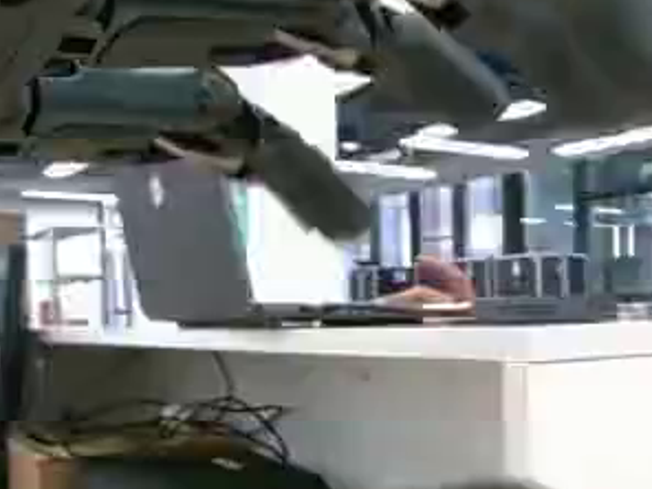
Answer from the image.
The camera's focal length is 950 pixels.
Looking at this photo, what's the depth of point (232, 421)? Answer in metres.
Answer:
Roughly 0.932m.
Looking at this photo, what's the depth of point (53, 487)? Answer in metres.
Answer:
Roughly 0.825m.
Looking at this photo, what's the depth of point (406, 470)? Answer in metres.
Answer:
Roughly 0.725m.
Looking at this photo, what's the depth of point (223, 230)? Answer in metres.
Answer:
Roughly 0.627m.
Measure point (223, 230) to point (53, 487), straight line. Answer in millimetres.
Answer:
Roughly 335mm.
